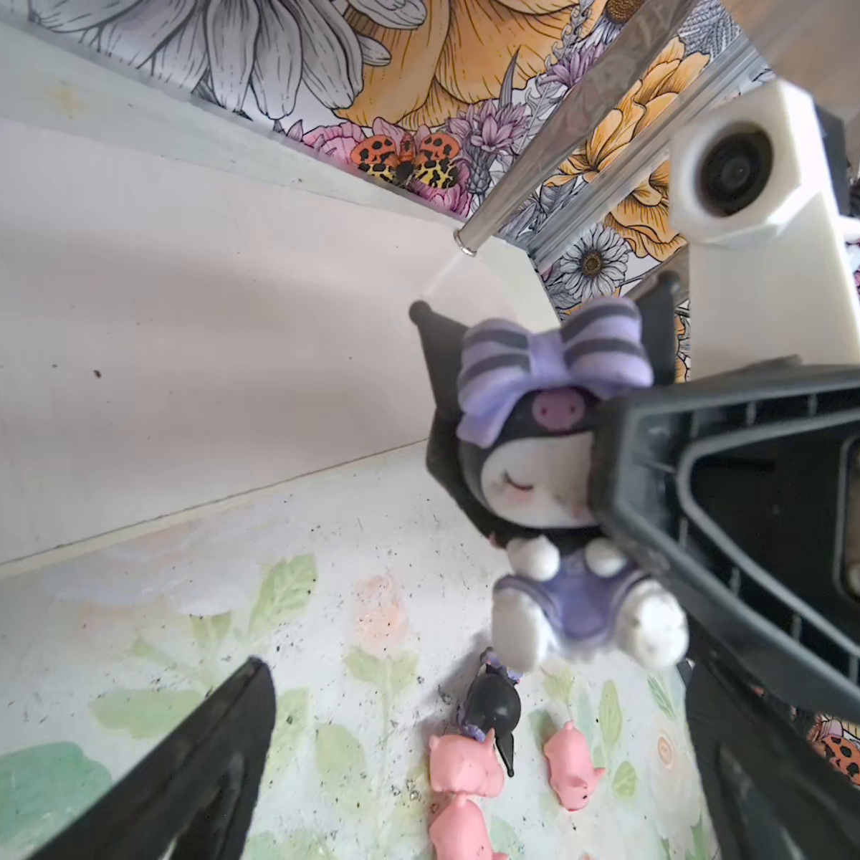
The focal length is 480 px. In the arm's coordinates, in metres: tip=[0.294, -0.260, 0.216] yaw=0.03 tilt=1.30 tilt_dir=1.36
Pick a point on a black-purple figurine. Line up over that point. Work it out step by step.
Black-purple figurine: pixel (558, 484)
Spot straight below the gripper: (481, 692)
Gap right in the picture ~ -0.020 m (as if seen from straight overhead; perspective puts the point's pixel right of the landing spot)
Gap up in the picture ~ 0.017 m
Picture right, in the arm's axes = (cos(yaw), sin(yaw)) = (cos(0.03), sin(0.03)) = (1.000, 0.030)
Picture up, in the arm's axes = (-sin(yaw), cos(yaw)) = (-0.030, 1.000)
Move = gap right * picture right + gap up * picture up = -0.020 * (1.000, 0.030) + 0.017 * (-0.030, 1.000) = (-0.021, 0.016) m
Target = tip + move = (0.294, -0.260) + (-0.021, 0.016) = (0.273, -0.244) m
Length of the move = sqrt((-0.021)**2 + 0.016**2) = 0.026 m
Lined up already (within 0.02 m)? 0.026 >= 0.02, so no
